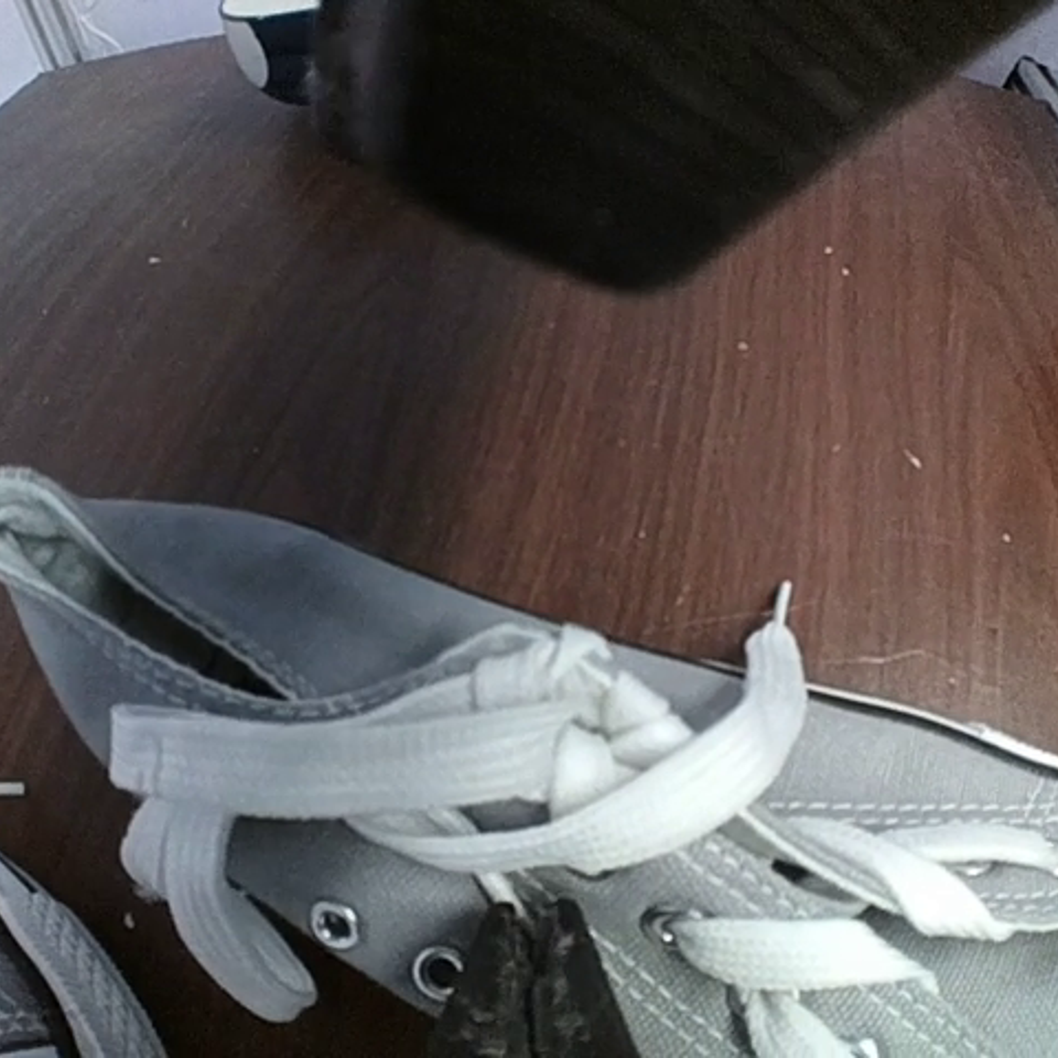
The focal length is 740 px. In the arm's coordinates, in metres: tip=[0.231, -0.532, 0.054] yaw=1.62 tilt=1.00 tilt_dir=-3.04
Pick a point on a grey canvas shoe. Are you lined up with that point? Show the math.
Grey canvas shoe: at (360, 748)
Spot straight below the gripper: (532, 935)
Error right in the image: about -0.018 m
Error up in the image: about 0.018 m
Image right, in the arm's axes = (cos(yaw), sin(yaw)) = (cos(1.62), sin(1.62)) = (-0.049, 0.999)
Image up, in the arm's axes = (-sin(yaw), cos(yaw)) = (-0.999, -0.049)
Move = error right * image right + error up * image up = -0.018 * (-0.049, 0.999) + 0.018 * (-0.999, -0.049) = (-0.017, -0.019) m
Goal = tip + move = (0.231, -0.532) + (-0.017, -0.019) = (0.214, -0.551) m
Distance to move = sqrt((-0.017)^2 + (-0.019)^2) = 0.025 m
Lined up (within 0.02 m)? 0.025 >= 0.02, so no
